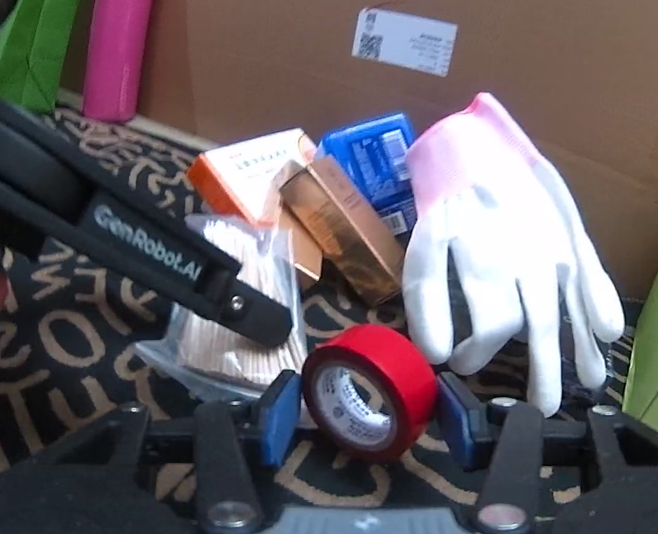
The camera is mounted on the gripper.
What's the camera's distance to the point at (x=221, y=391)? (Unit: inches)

6.7 inches

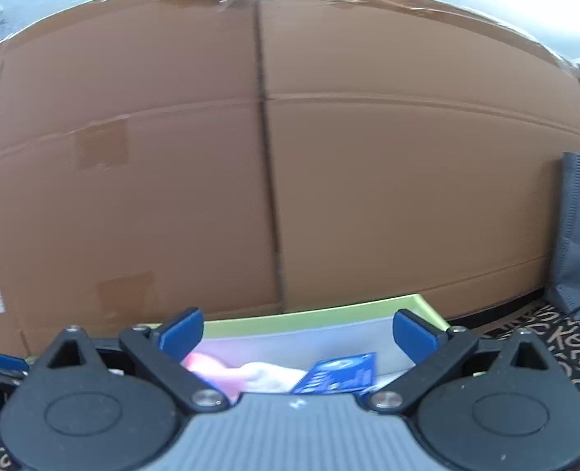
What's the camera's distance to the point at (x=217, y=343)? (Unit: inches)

11.2 inches

